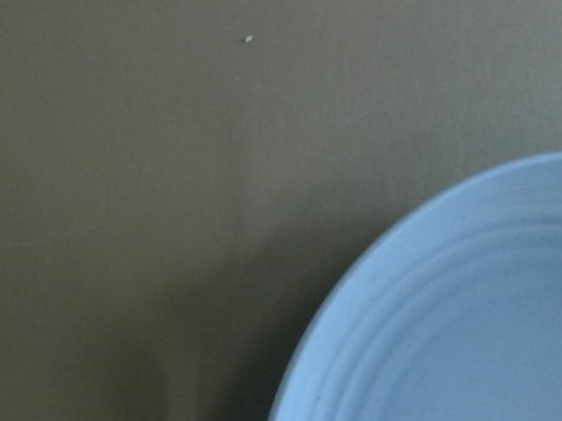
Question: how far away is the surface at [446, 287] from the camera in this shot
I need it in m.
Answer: Its depth is about 0.198 m.

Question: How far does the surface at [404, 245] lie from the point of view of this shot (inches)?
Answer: I'd say 7.1 in.

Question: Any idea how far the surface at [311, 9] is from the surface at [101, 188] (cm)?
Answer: My estimate is 9.3 cm.

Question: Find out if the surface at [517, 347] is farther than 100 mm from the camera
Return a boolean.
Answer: True

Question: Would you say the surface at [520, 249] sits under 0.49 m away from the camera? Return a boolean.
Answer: True

